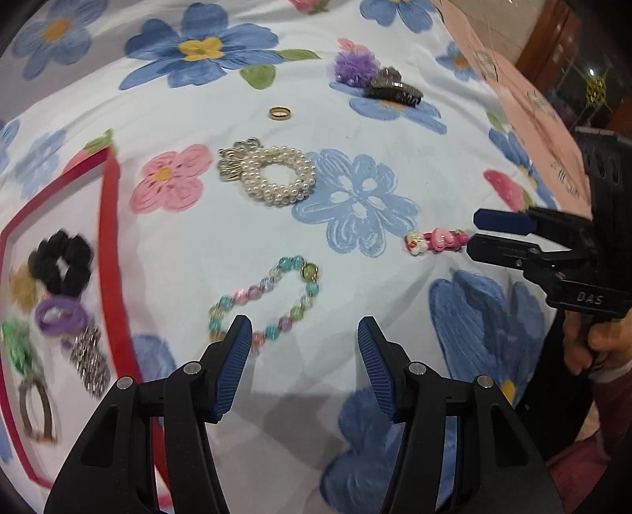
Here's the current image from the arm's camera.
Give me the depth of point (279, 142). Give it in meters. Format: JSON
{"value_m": 0.206}
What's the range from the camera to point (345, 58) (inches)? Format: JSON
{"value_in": 10.8}
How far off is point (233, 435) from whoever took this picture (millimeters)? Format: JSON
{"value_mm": 107}
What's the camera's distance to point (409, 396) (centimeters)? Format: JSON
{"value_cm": 6.6}
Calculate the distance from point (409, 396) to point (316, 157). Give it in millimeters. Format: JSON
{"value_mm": 196}
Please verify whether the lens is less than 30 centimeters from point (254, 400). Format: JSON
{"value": true}
